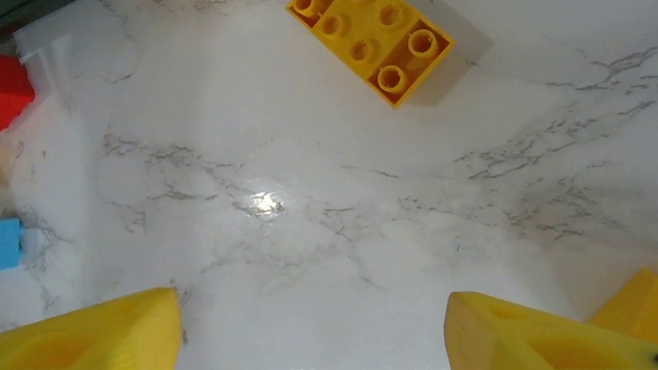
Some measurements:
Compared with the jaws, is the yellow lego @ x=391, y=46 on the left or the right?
right
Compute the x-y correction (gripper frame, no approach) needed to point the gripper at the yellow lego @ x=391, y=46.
right: 0.028m and up: 0.040m
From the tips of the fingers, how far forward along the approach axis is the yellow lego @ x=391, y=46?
0.088m
